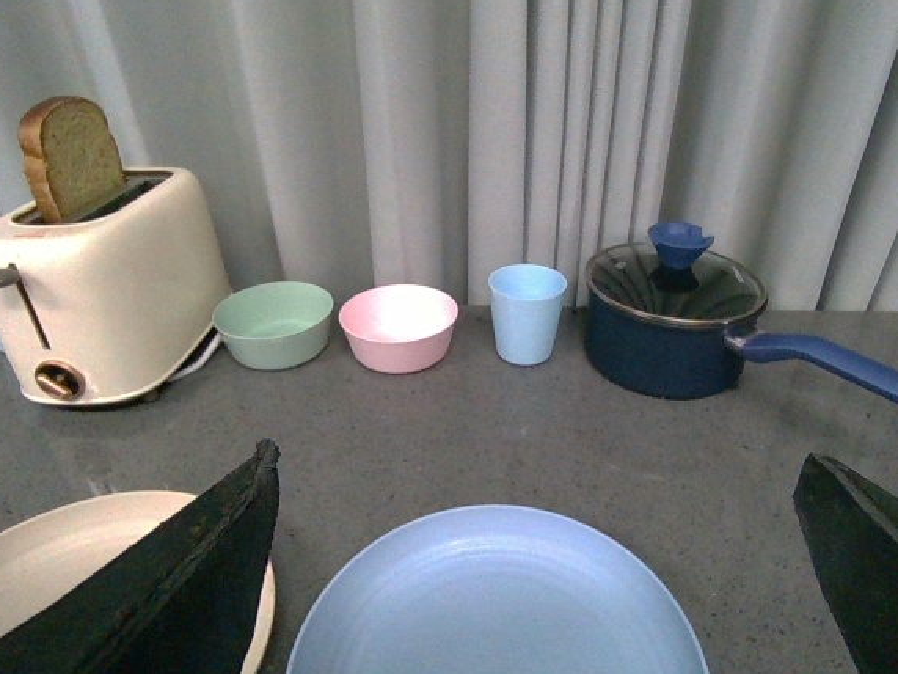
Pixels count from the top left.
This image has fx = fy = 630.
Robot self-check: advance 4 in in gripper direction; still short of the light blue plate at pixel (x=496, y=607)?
Yes
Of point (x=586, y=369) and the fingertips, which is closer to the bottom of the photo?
The fingertips
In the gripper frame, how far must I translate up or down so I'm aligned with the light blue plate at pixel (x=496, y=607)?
Down: 10.7 in
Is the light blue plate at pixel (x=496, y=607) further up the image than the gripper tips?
No
